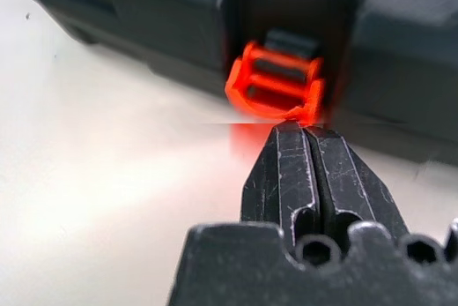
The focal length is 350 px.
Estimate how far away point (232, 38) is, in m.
0.111
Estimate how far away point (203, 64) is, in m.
0.121
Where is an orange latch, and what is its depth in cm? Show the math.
Location: (275, 82)
Endpoints: (229, 73), (322, 96)
Size in the image = √((322 - 229)² + (96 - 73)²) = 96 px
Physical size ≈ 3.0 cm
Distance = focal length × physical size / size in the image = 350 × 3.0 / 96 = 10.9 cm
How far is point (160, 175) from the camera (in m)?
0.134
